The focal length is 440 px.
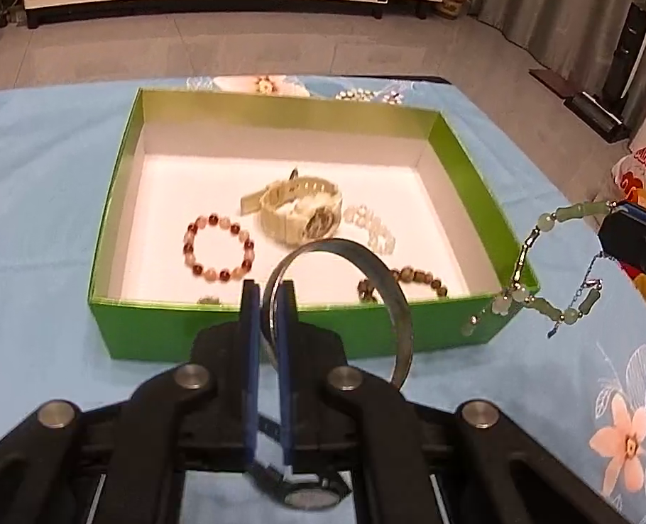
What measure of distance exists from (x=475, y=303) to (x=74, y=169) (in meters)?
0.339

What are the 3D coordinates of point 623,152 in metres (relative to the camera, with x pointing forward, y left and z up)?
(1.663, -1.445, 0.425)

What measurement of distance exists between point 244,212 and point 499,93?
1755 millimetres

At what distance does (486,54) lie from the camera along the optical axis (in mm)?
2014

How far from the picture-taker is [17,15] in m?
1.253

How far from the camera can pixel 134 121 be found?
0.972 ft

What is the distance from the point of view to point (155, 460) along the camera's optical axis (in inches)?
2.42

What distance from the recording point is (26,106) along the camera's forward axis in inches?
14.28

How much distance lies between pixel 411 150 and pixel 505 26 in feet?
8.270

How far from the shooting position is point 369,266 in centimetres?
14.2

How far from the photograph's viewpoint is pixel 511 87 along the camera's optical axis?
70.64 inches

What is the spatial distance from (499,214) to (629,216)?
17.2 cm

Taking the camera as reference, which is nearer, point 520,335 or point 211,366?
point 211,366

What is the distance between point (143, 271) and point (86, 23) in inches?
64.85

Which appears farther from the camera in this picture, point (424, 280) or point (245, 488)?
point (424, 280)

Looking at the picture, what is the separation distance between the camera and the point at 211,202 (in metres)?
0.349

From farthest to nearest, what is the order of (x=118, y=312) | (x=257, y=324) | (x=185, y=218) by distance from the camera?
(x=185, y=218), (x=118, y=312), (x=257, y=324)

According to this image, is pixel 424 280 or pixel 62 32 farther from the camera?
pixel 62 32

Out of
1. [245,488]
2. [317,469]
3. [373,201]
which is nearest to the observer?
[317,469]

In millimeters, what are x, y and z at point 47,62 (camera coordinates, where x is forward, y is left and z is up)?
(1157, 940, 655)

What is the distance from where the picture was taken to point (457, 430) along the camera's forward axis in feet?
0.233

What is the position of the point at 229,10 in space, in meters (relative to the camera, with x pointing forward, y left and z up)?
(1.647, 0.392, 1.095)

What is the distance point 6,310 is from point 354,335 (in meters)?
0.233
